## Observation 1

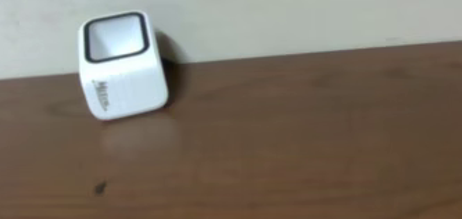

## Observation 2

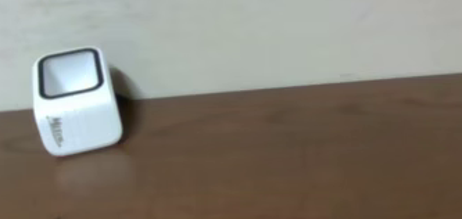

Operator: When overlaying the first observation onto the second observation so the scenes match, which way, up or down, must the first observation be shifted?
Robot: Down
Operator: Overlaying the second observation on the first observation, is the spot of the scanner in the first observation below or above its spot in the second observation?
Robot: Above
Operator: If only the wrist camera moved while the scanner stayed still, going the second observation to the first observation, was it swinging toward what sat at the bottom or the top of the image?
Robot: The bottom
